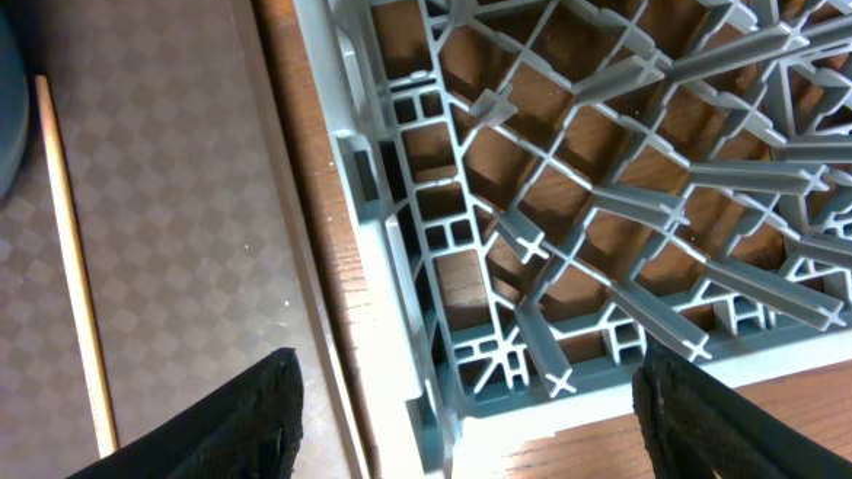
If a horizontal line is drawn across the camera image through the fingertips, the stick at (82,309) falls above it.
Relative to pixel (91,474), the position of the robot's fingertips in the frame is higher.
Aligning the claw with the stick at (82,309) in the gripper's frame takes 20.9 cm left and 8.3 cm down.
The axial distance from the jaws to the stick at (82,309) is 13.9 cm.
